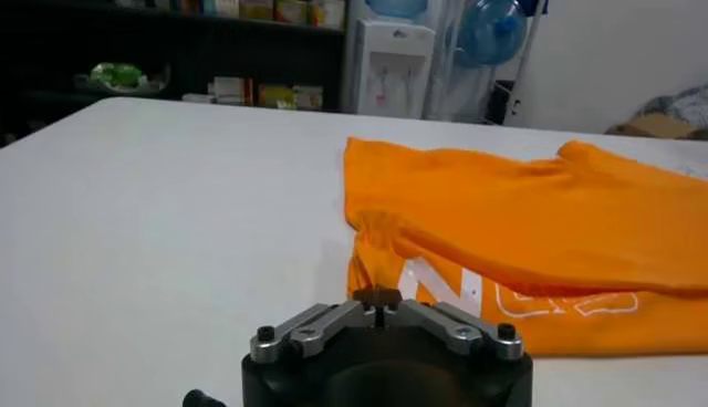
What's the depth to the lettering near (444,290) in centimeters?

26.7 centimeters.

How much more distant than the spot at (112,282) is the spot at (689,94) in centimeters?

174.0 centimeters.

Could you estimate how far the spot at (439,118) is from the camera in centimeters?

200.6 centimeters.

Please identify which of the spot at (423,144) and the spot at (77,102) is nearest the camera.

The spot at (423,144).

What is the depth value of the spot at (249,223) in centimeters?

32.1 centimeters.

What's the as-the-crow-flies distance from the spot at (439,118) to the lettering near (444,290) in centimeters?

187.0 centimeters.

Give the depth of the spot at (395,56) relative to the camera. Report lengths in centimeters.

148.9 centimeters.

